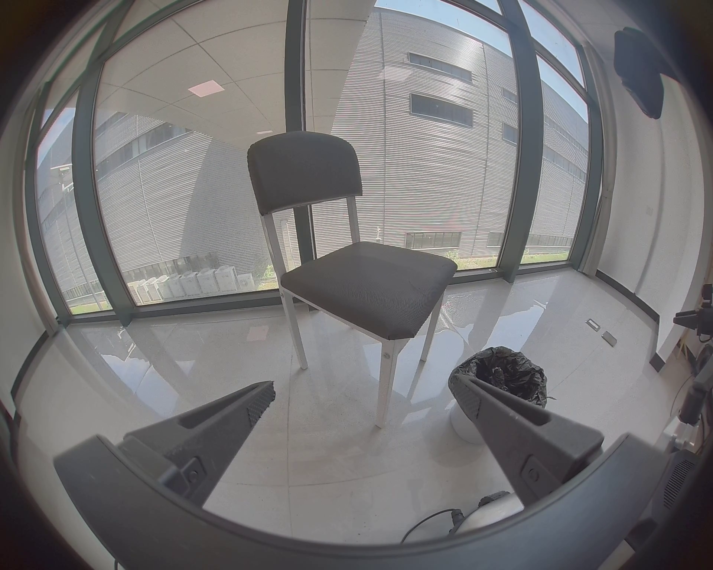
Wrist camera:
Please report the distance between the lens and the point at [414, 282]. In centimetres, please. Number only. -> 41.8
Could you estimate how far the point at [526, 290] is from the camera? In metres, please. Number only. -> 1.177
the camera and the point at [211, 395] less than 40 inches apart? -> yes
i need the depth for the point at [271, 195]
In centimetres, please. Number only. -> 40.1
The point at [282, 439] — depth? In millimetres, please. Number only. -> 472
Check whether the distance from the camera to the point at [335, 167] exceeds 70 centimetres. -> no
